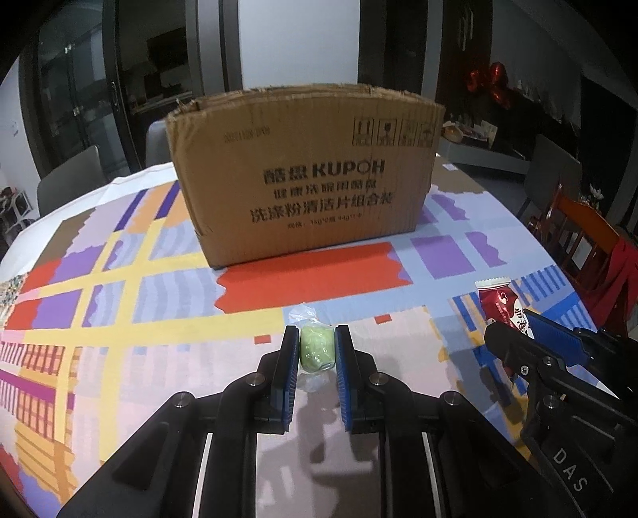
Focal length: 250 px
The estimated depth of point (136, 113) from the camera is 81 in.
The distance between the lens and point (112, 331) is 7 in.
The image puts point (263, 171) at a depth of 7 in.
